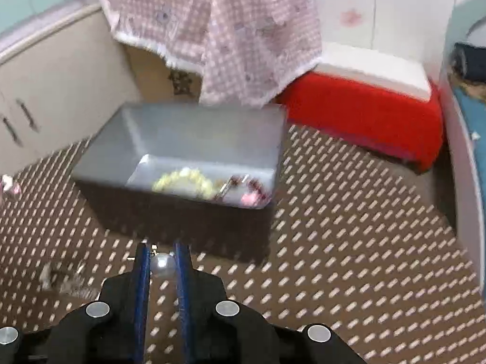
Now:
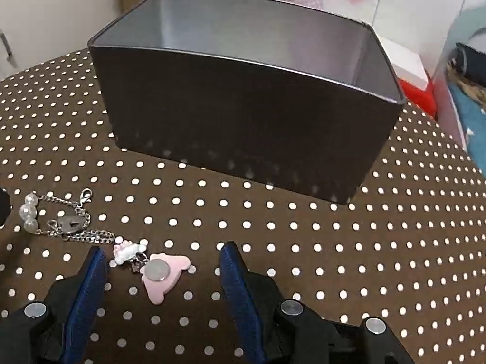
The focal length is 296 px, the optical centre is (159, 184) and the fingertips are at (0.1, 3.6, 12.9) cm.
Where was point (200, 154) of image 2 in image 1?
[156, 235]
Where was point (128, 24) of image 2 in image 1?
[103, 142]
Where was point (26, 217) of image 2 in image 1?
[43, 281]
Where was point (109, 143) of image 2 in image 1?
[98, 226]
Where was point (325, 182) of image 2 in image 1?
[243, 251]
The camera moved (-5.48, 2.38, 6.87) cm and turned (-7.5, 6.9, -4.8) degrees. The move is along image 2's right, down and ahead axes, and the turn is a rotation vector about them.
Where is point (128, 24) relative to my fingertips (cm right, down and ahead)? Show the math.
Match in image 1: (103, 142)
Lens distortion: too large to triangulate
Estimated depth ≈ 14.8 cm
Right of the camera ≈ -1.7 cm
Down from the camera ≈ -9.0 cm
Offset = (right, down, depth) − fingertips = (-1.7, -9.0, 14.8) − (0.1, 3.6, 12.9) = (-1.8, -12.6, 1.9) cm
Would the fingertips close on that exact spot? no
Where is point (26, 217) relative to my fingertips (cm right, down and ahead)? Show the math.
Match in image 1: (43, 281)
Lens distortion: too large to triangulate
Estimated depth ≈ 14.4 cm
Right of the camera ≈ -7.0 cm
Down from the camera ≈ 1.7 cm
Offset = (right, down, depth) − fingertips = (-7.0, 1.7, 14.4) − (0.1, 3.6, 12.9) = (-7.1, -1.9, 1.5) cm
Would the fingertips close on that exact spot? no
